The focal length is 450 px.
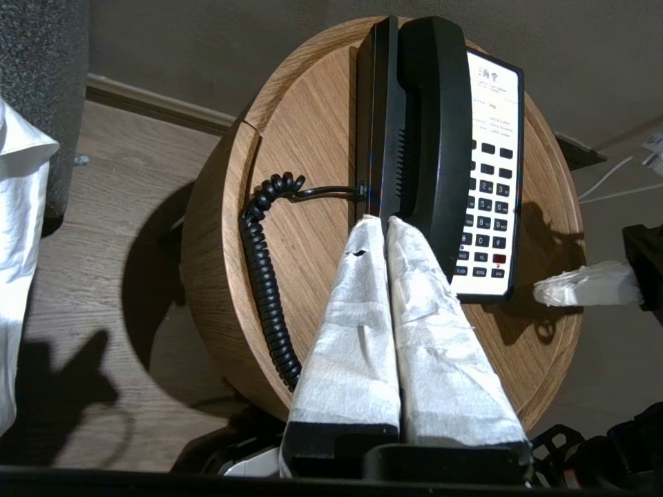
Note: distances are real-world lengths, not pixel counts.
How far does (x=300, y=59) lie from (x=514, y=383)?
1.169ft

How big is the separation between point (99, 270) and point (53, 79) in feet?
1.72

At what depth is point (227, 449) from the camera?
2.271ft

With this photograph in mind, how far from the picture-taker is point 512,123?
1.278ft

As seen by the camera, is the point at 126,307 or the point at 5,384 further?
the point at 126,307

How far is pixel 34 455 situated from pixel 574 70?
1.00m

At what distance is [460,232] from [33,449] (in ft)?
2.56

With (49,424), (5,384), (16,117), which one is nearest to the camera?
(16,117)

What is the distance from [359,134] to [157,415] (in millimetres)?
699

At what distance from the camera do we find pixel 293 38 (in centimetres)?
61.7

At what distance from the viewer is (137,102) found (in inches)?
31.41

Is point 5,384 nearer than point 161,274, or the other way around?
point 5,384

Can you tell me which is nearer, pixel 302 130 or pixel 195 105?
pixel 302 130

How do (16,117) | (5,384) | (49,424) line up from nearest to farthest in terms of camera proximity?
(16,117) < (5,384) < (49,424)

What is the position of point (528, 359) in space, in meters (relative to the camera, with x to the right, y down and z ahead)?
(0.201, 0.113, 0.449)

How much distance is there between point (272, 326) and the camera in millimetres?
301

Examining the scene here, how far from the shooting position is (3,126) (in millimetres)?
190

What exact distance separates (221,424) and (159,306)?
0.857ft

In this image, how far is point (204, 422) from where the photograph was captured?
85.7 cm

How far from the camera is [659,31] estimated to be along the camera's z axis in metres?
0.52

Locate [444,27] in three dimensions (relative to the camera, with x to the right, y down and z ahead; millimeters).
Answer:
(82, -160, 324)

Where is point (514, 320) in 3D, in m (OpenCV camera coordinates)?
(0.184, 0.072, 0.443)

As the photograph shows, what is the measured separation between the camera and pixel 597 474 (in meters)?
0.56
